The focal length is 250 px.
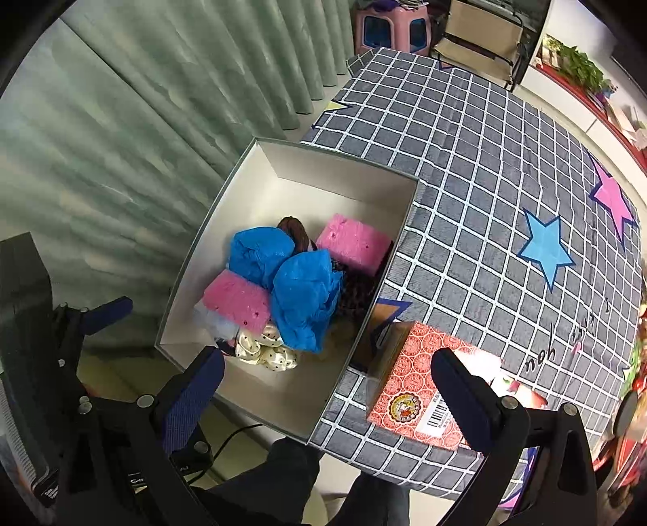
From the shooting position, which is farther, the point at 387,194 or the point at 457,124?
the point at 457,124

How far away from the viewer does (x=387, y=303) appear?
0.306 m

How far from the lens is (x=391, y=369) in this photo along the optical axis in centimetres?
15.5

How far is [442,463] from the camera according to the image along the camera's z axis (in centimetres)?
23.8

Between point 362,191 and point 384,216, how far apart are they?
46 mm

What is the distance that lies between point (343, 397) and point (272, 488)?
0.686 ft

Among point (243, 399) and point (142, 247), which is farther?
point (142, 247)

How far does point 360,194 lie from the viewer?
0.312 metres

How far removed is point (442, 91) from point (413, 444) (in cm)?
59.1

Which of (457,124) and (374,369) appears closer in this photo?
(374,369)

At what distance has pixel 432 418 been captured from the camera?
139mm

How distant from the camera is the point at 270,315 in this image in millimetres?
237

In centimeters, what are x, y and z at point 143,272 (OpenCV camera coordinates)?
(-65.1, -1.3, 71.7)

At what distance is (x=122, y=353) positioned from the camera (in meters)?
0.702

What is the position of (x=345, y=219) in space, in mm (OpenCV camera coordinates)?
(22, -62, 270)

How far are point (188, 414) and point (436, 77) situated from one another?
60.3 centimetres

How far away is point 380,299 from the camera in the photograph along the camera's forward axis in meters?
0.308

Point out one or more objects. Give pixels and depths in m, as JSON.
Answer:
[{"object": "white open box", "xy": [201, 259], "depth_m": 0.272}, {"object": "red patterned carton", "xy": [420, 388], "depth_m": 0.145}, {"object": "grey checked cloth", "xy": [485, 170], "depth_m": 0.309}]
